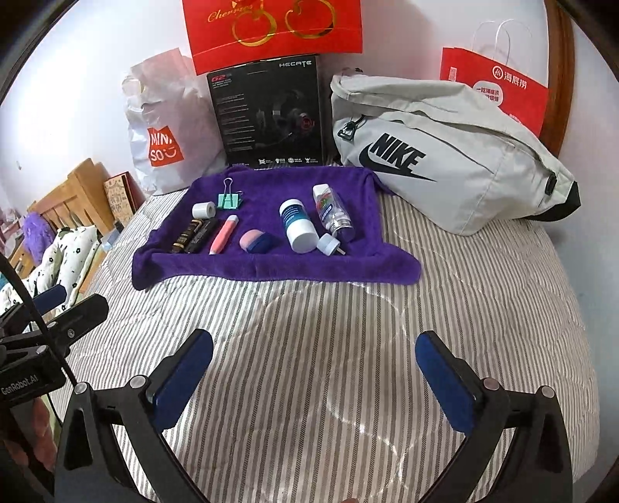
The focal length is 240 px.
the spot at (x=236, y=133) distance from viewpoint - 411 millimetres
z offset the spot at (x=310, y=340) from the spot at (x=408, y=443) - 78 millimetres
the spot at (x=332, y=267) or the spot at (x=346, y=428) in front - the spot at (x=346, y=428)
